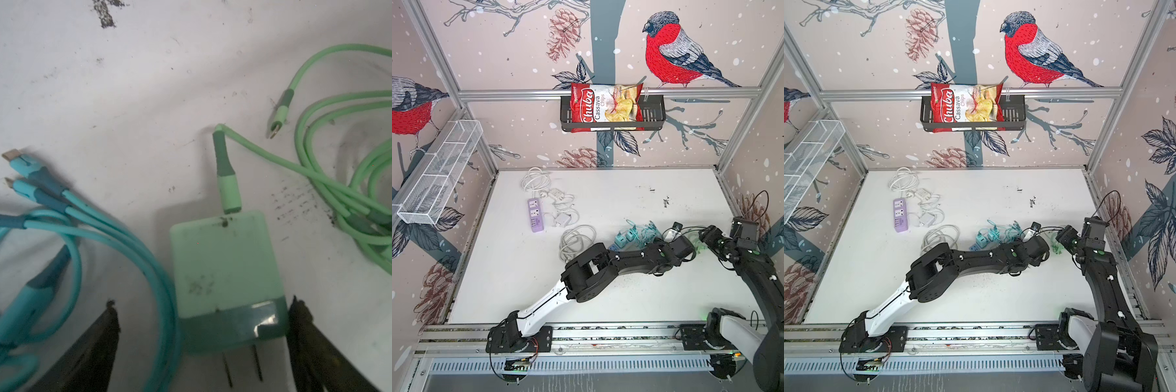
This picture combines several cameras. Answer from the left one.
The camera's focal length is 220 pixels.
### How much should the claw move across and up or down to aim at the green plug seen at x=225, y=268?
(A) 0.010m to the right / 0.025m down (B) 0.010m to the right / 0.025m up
B

